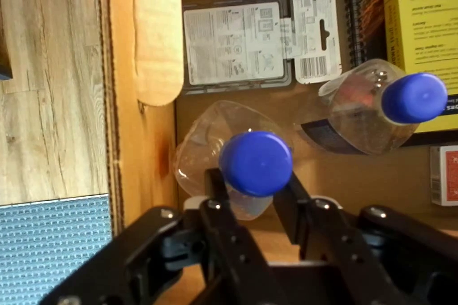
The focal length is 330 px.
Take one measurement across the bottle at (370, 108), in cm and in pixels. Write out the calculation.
Physical size ≈ 6.7 cm
Opposite edges: (350, 70), (392, 149)
Size in pixels = √((392 - 350)² + (149 - 70)²) = 89 px
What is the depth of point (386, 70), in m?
0.233
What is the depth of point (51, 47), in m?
1.270
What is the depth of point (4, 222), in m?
1.304
